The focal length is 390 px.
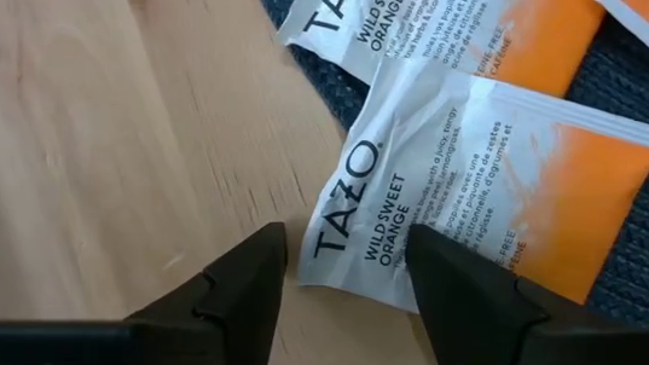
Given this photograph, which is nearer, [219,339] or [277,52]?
[219,339]

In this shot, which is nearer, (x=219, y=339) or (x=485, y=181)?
(x=219, y=339)

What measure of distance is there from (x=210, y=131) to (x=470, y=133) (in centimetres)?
7.0

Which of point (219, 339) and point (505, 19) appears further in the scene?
point (505, 19)

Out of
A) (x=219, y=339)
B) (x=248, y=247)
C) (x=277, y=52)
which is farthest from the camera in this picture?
(x=277, y=52)

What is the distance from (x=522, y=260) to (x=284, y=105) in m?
0.074

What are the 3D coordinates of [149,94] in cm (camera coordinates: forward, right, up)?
(11.0, -5.0, 2.5)

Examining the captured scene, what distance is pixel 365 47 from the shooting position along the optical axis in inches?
3.78

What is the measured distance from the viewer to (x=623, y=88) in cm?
9.9

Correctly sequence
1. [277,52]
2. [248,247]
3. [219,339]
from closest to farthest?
[219,339], [248,247], [277,52]

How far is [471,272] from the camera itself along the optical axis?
3.03 inches

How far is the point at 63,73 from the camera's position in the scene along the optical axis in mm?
109

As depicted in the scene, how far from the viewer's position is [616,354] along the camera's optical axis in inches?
1.68

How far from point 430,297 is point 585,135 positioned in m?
0.053

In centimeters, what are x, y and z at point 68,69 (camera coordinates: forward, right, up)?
(10.9, -7.3, 3.2)

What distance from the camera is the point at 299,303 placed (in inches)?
4.40

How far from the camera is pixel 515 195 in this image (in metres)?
0.095

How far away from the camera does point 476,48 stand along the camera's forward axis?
9.5 cm

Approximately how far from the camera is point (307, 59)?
10.8 centimetres

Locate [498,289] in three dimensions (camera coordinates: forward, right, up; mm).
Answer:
(70, 31, -19)

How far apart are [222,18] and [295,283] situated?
0.251 ft

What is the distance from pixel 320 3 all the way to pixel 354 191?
4.8cm
